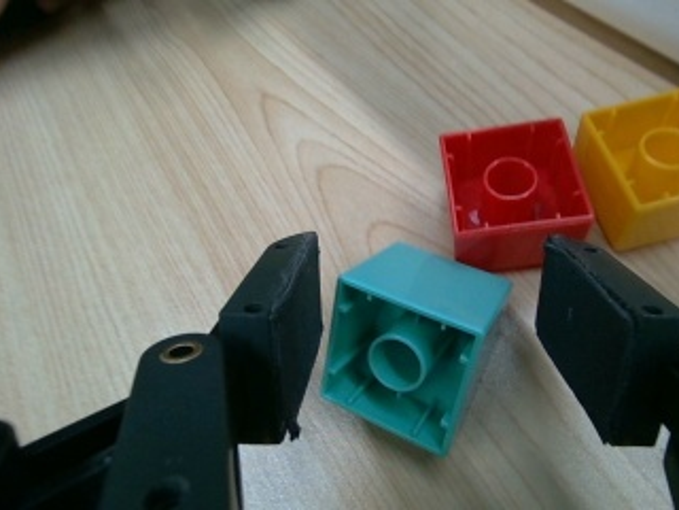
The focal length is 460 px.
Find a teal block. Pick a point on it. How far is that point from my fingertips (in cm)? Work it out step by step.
Where the fingertips would meet: at (429, 290), depth ≈ 11.2 cm
Teal block: at (419, 302), depth ≈ 9.0 cm
Ahead = object depth − fingertip depth = 9.0 − 11.2 = -2.2 cm
Right of the fingertips ≈ -0.4 cm
Down from the fingertips ≈ 0.1 cm
Distance = √(ahead² + right² + down²) = √((-2.2)² + (-0.4)² + 0.1²) = 2.2 cm
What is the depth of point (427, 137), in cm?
15.2
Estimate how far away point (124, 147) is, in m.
0.172
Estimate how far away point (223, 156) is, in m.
0.162
